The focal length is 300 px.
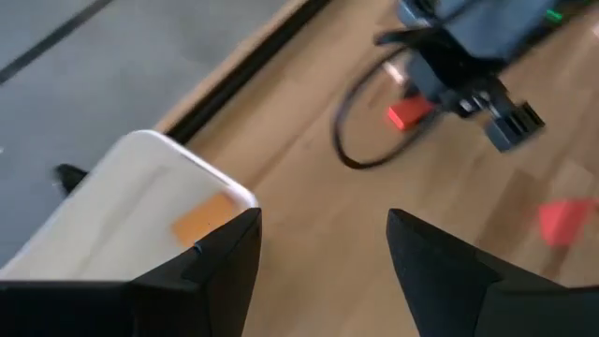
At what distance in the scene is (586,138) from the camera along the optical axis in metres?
0.37

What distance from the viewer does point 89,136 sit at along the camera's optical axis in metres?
1.26

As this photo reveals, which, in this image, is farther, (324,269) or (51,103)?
(51,103)

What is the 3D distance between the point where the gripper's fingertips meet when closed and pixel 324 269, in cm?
22.3

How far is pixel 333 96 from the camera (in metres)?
0.38

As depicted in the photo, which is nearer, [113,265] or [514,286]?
[514,286]

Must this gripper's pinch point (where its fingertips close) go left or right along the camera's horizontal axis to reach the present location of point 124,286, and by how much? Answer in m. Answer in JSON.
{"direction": "left", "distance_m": 0.031}

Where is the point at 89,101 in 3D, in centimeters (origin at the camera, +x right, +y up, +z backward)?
(-92.7, 30.5, -131.1)

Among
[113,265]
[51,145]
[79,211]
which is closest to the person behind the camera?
[79,211]

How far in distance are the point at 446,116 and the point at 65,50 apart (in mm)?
1701

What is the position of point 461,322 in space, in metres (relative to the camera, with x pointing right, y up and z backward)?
(0.036, -0.034, -0.068)

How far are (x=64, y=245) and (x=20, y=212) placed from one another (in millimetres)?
1245

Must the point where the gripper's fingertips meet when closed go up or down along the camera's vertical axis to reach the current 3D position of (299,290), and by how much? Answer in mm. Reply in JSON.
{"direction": "down", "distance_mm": 103}

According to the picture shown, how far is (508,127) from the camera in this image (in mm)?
276

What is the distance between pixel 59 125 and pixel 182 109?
128.2 cm

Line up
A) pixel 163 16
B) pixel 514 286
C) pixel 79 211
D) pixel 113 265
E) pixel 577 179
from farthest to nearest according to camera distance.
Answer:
1. pixel 163 16
2. pixel 577 179
3. pixel 113 265
4. pixel 79 211
5. pixel 514 286

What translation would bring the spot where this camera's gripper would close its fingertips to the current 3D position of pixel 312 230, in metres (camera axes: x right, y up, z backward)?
(0.001, -0.045, -0.218)

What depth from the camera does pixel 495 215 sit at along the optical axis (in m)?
0.34

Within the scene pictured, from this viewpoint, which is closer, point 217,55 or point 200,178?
point 200,178

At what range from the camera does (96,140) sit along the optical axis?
125.8 cm

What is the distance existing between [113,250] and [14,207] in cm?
125.4

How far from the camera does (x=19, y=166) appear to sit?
47.73 inches

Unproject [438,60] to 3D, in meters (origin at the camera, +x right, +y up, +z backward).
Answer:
(0.122, 0.099, -0.268)

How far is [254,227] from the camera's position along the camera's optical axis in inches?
3.54

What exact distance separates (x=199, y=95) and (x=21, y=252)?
0.720ft

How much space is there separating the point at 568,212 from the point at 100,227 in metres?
0.48

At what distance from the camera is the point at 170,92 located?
1.34 meters
